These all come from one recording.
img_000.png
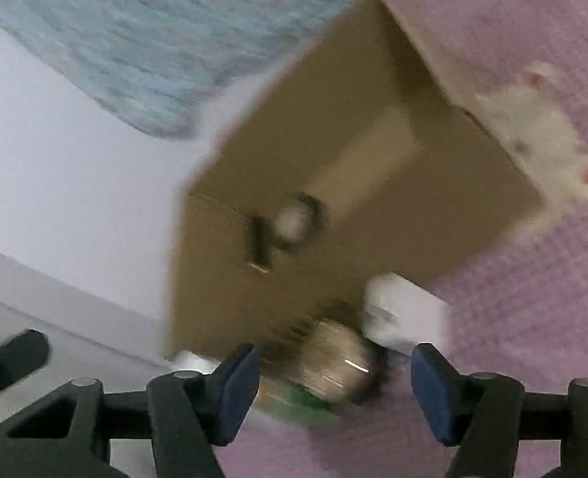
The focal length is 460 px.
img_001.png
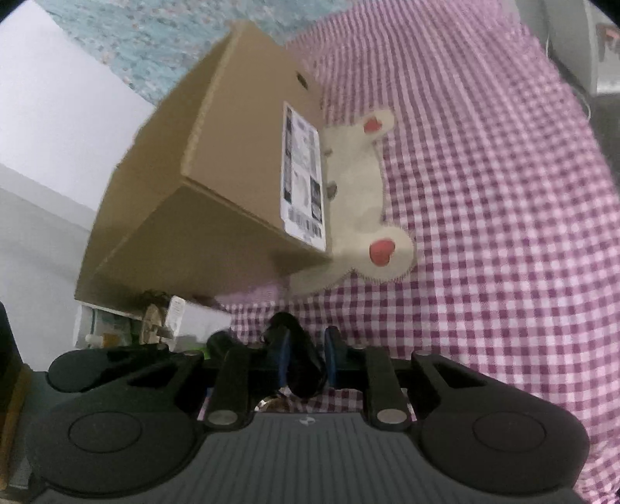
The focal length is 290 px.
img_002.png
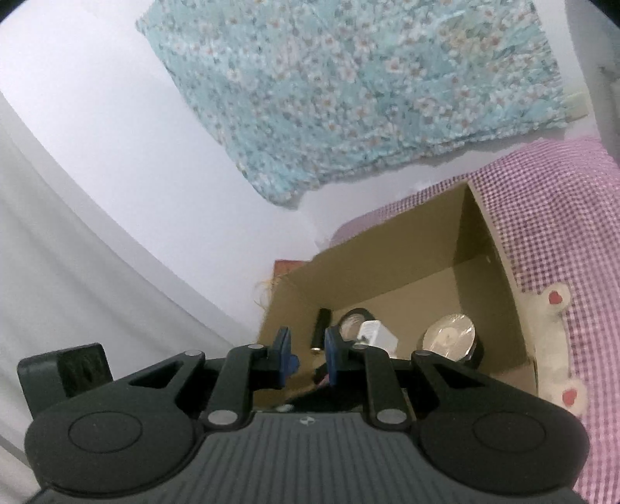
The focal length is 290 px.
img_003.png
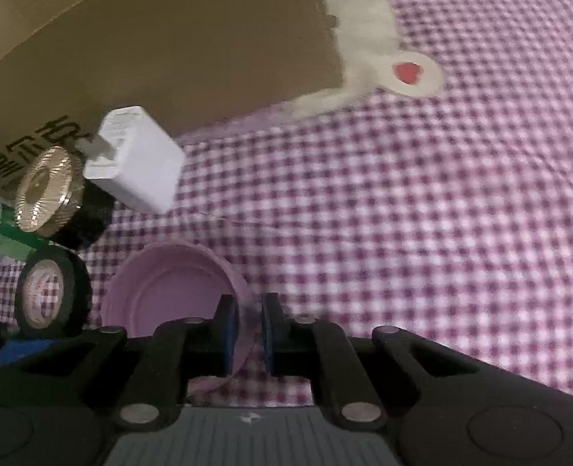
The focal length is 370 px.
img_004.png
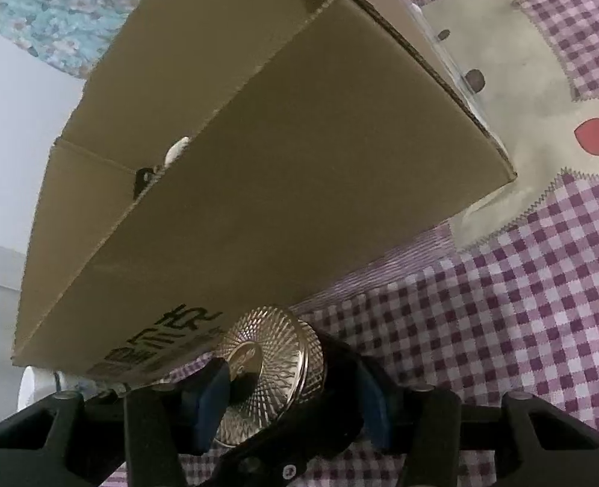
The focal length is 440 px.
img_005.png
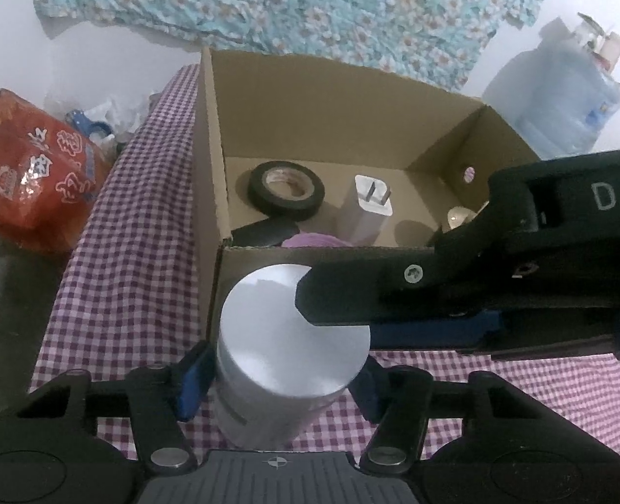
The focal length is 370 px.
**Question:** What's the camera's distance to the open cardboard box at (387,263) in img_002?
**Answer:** roughly 370 mm

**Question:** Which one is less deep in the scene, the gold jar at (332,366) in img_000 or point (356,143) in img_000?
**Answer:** the gold jar at (332,366) in img_000

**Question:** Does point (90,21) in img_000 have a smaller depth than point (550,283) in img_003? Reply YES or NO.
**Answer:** NO

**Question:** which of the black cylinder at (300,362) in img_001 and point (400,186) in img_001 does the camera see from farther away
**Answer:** point (400,186) in img_001

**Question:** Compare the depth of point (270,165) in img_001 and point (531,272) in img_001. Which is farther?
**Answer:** point (270,165) in img_001

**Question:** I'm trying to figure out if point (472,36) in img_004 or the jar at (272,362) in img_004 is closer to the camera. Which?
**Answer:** the jar at (272,362) in img_004

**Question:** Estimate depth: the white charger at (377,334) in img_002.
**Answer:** roughly 311 mm

